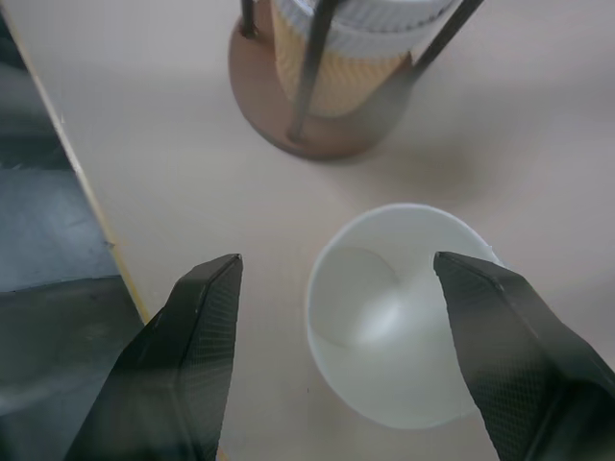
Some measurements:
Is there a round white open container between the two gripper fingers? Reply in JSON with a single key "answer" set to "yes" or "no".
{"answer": "yes"}
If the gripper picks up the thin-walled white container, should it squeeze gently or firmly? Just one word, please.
Gently
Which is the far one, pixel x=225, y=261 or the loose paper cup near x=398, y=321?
loose paper cup near x=398, y=321
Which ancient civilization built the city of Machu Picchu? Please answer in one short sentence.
The Inca built Machu Picchu.
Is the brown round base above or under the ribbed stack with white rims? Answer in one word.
Under
